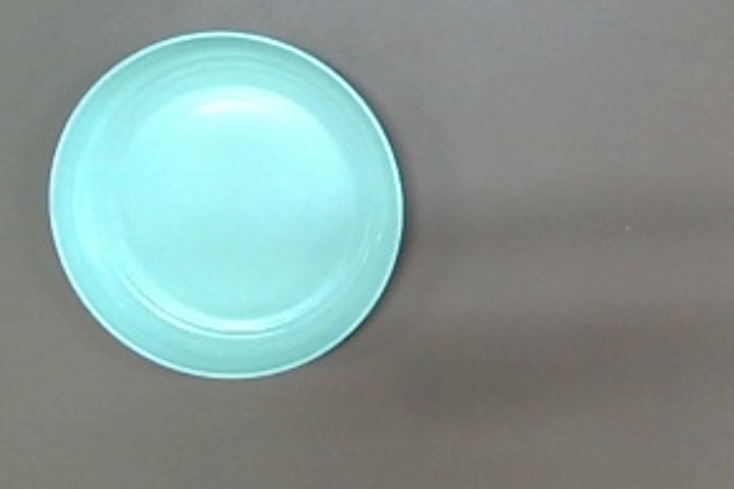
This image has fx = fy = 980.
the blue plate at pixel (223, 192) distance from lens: 569 millimetres.
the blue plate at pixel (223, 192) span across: 199 millimetres.
